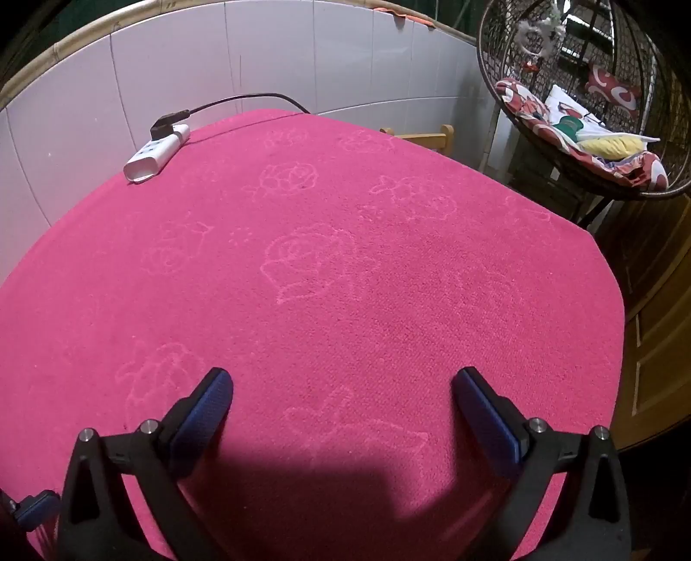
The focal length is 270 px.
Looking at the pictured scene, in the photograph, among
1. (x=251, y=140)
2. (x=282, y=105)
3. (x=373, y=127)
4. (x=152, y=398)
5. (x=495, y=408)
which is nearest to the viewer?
(x=495, y=408)

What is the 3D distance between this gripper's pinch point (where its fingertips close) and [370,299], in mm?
37

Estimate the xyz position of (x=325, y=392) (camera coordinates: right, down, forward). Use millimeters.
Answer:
(-8, 45, 112)

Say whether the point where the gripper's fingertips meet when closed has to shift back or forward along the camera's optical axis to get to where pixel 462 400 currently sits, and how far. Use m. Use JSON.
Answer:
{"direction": "back", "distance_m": 0.028}

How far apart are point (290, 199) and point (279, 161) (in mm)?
73

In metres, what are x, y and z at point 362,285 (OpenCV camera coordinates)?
(0.011, -0.004, 0.146)

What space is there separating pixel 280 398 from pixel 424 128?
1.046 m

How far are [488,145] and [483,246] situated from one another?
152.7 centimetres

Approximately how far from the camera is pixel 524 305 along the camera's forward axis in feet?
0.446

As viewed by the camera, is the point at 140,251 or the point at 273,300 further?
the point at 140,251

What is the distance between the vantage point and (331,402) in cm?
10.9

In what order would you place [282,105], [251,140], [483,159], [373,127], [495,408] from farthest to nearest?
[483,159] > [373,127] > [282,105] > [251,140] > [495,408]

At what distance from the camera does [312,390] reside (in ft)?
0.370

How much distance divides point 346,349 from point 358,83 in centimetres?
68.5

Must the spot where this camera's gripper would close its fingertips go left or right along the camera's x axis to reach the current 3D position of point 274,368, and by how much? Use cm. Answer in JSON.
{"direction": "left", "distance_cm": 3.3}

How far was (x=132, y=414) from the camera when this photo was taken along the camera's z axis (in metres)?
0.096

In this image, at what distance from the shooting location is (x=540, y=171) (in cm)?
109.7

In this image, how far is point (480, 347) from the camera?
0.401ft

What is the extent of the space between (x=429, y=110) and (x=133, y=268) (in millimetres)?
1041

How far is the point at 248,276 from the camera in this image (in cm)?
15.1

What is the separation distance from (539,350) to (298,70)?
596 millimetres

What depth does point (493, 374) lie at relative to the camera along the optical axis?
113 millimetres

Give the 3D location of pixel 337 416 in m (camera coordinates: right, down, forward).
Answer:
(-0.002, 0.054, 0.106)

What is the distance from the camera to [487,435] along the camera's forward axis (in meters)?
0.076

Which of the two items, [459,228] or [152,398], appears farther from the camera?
[459,228]

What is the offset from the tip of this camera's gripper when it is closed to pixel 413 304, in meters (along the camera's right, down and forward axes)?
(0.037, -0.030, 0.010)
